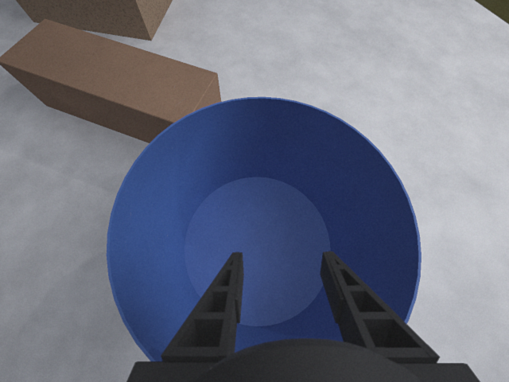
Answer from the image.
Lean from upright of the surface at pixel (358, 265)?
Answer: 11°
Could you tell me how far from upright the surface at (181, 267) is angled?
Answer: 15°
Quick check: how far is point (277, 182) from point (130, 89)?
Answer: 0.204 metres
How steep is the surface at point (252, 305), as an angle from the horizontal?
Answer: 0°
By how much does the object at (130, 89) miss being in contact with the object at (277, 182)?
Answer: 0.036 metres
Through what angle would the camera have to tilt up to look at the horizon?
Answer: 68°
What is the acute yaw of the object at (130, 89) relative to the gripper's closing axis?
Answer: 21°
